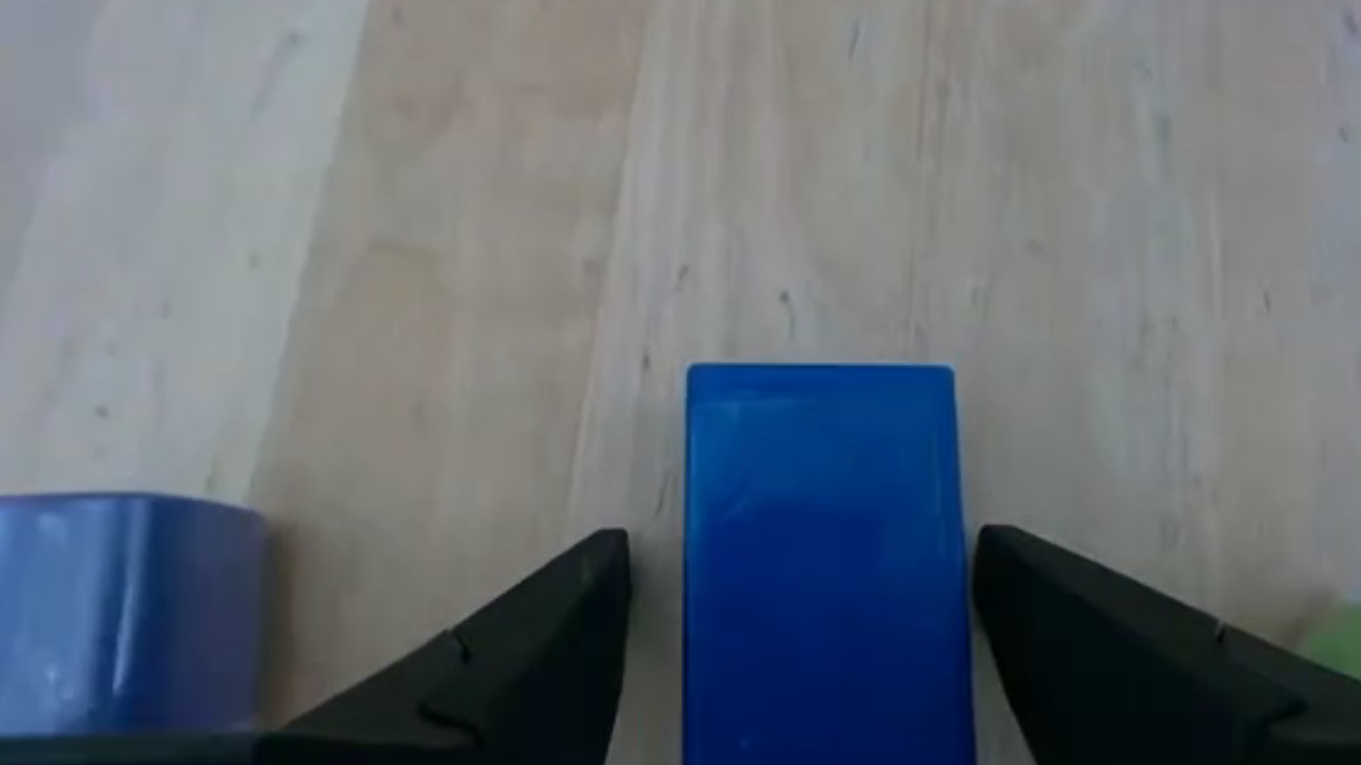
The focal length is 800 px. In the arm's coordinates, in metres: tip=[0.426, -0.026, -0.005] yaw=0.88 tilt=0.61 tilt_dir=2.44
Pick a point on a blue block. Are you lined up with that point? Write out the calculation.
Blue block: at (822, 589)
Where the gripper would land if lowered vertically: (801, 553)
Gap right in the picture ≈ 0.000 m
Gap up in the picture ≈ -0.006 m
Picture right, in the arm's axes = (cos(yaw), sin(yaw)) = (cos(0.88), sin(0.88)) = (0.637, 0.771)
Picture up, in the arm's axes = (-sin(yaw), cos(yaw)) = (-0.771, 0.637)
Move = gap right × picture right + gap up × picture up = 0.000 × (0.637, 0.771) + (-0.006) × (-0.771, 0.637) = (0.005, -0.004) m
Goal = tip + move = (0.426, -0.026) + (0.005, -0.004) = (0.431, -0.030) m
Distance to move = √(0.005² + (-0.004)²) = 0.006 m
Lined up (within 0.02 m)? 0.006 < 0.02, so yes
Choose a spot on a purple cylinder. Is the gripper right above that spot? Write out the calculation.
Purple cylinder: at (94, 609)
Where the gripper would land if lowered vertically: (801, 553)
Gap right in the picture ≈ -0.077 m
Gap up in the picture ≈ -0.009 m
Picture right, in the arm's axes = (cos(yaw), sin(yaw)) = (cos(0.88), sin(0.88)) = (0.637, 0.771)
Picture up, in the arm's axes = (-sin(yaw), cos(yaw)) = (-0.771, 0.637)
Move = gap right × picture right + gap up × picture up = -0.077 × (0.637, 0.771) + (-0.009) × (-0.771, 0.637) = (-0.042, -0.065) m
Goal = tip + move = (0.426, -0.026) + (-0.042, -0.065) = (0.384, -0.091) m
Distance to move = √((-0.042)² + (-0.065)²) = 0.077 m
Lined up (within 0.02 m)? 0.077 ≥ 0.02, so no
